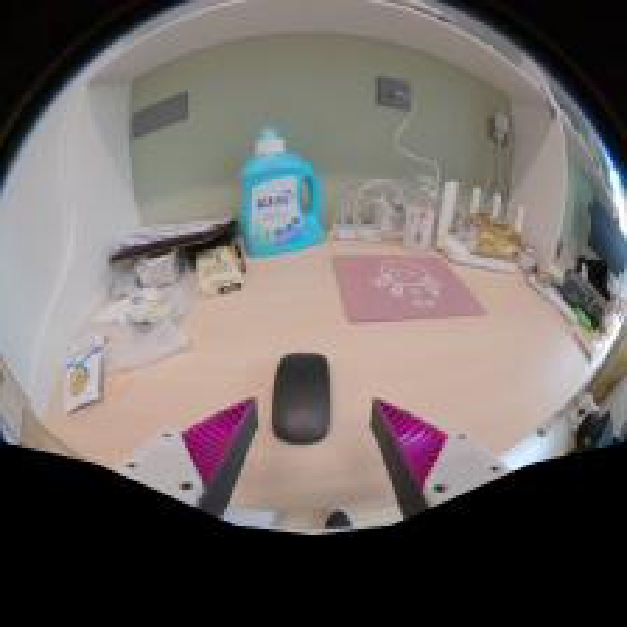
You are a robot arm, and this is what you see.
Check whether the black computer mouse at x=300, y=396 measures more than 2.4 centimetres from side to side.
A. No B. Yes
B
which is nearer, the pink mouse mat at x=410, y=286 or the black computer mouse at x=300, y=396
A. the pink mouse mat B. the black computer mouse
B
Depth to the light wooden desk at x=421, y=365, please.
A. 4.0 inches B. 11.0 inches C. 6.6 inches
B
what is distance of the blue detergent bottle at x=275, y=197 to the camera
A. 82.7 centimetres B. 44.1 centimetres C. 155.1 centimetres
B
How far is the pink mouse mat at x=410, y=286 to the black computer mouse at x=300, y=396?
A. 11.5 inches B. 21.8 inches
A
